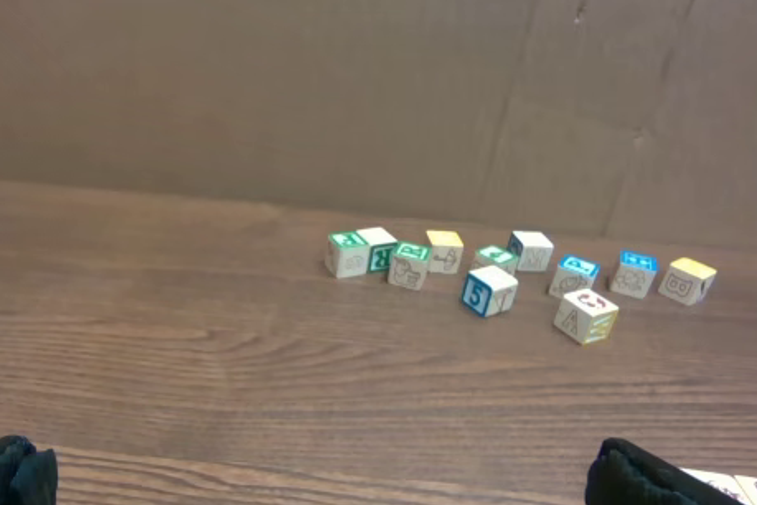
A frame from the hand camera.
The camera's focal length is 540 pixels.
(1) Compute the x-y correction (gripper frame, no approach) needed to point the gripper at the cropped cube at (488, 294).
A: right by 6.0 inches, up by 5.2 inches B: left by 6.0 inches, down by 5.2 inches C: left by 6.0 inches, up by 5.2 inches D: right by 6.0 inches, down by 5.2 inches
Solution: D
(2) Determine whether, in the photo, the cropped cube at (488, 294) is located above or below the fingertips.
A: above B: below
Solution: A
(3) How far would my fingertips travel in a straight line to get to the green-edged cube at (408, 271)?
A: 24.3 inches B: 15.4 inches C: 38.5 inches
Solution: B
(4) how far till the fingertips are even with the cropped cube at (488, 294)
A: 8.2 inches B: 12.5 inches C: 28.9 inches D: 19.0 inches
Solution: B
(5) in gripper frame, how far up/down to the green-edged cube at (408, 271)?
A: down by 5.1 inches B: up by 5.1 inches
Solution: A
